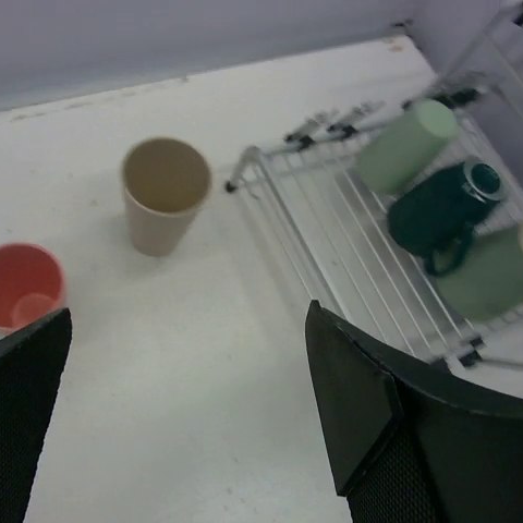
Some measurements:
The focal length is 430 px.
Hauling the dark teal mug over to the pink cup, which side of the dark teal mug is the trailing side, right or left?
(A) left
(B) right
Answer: B
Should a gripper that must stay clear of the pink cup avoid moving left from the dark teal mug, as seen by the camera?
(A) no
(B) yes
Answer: B
